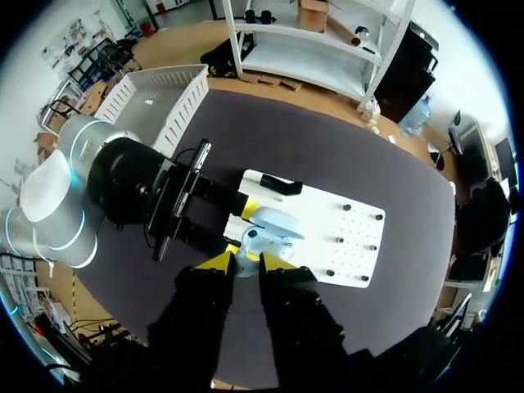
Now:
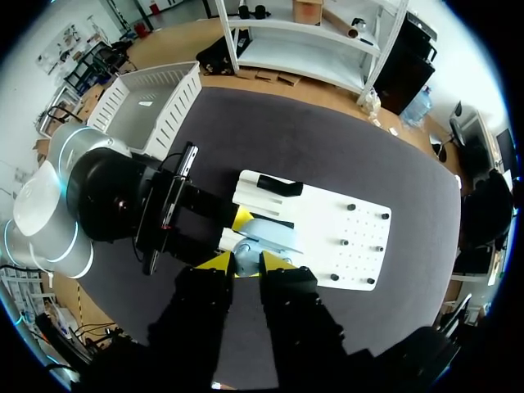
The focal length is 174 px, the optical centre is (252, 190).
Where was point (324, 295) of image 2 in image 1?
[321, 291]
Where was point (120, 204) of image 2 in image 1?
[142, 190]
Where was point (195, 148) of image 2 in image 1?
[209, 145]
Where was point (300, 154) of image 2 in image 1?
[301, 157]
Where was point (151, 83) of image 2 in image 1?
[159, 83]
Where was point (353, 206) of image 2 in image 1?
[348, 207]
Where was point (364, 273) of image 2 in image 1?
[359, 271]
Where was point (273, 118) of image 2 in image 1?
[276, 122]
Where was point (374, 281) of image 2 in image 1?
[368, 278]
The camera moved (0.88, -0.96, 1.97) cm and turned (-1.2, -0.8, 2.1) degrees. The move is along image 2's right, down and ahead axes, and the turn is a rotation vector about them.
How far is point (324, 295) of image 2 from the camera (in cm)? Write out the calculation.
Same point in image 1: (321, 291)
Lens distortion: too large to triangulate
Depth ≈ 23.9 cm
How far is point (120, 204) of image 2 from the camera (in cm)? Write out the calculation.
Same point in image 1: (142, 190)
Lens distortion: too large to triangulate
Depth ≈ 9.6 cm
